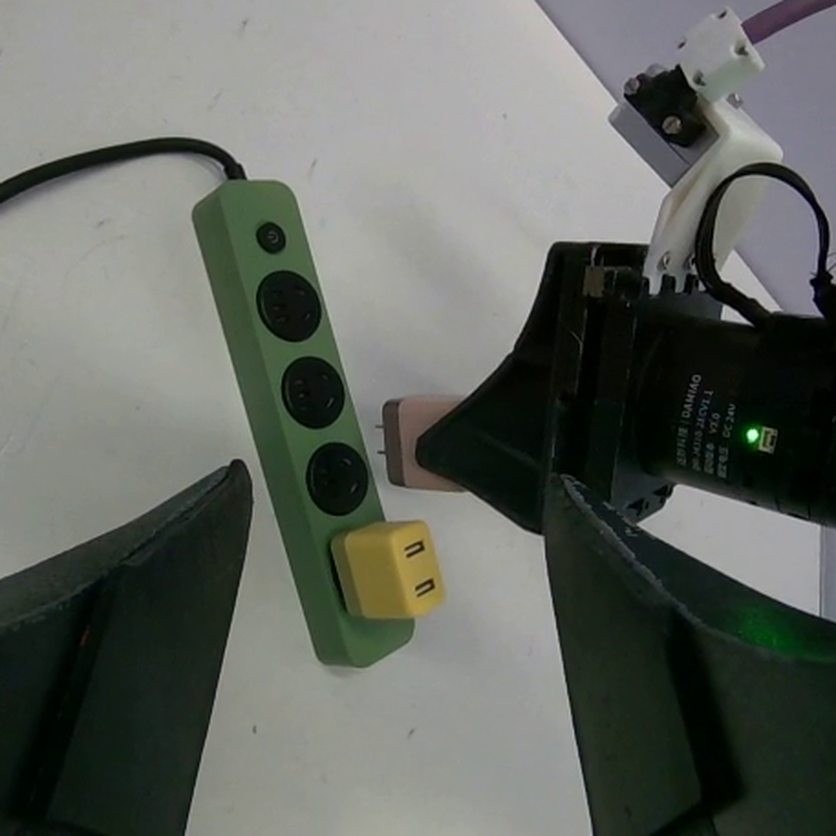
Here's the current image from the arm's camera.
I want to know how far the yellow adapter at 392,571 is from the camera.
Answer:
About 31.4 cm.
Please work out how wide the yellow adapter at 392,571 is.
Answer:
About 4.9 cm.
